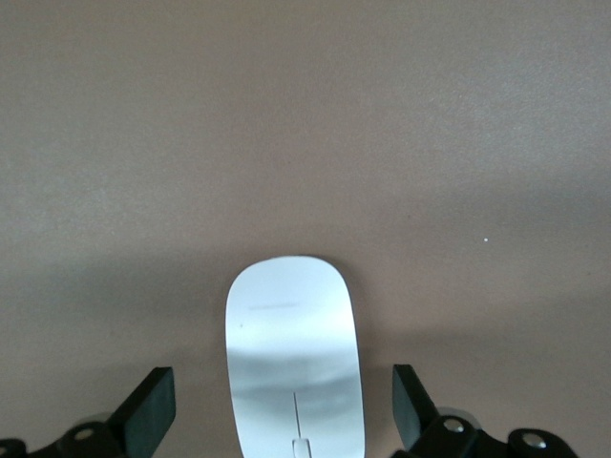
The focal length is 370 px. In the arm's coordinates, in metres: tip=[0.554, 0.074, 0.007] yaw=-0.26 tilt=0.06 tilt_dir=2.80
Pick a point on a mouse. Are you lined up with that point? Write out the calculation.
Mouse: at (290, 335)
Spot straight below the gripper: (285, 372)
Gap right in the image: about 0.003 m
Gap up in the image: about 0.017 m
Image right, in the arm's axes = (cos(yaw), sin(yaw)) = (cos(-0.26), sin(-0.26)) = (0.966, -0.257)
Image up, in the arm's axes = (-sin(yaw), cos(yaw)) = (0.257, 0.966)
Move = gap right * image right + gap up * image up = 0.003 * (0.966, -0.257) + 0.017 * (0.257, 0.966) = (0.007, 0.016) m
Goal = tip + move = (0.554, 0.074) + (0.007, 0.016) = (0.561, 0.090) m
Length of the move = sqrt(0.007^2 + 0.016^2) = 0.017 m
Lined up (within 0.02 m)? 0.017 < 0.02, so yes
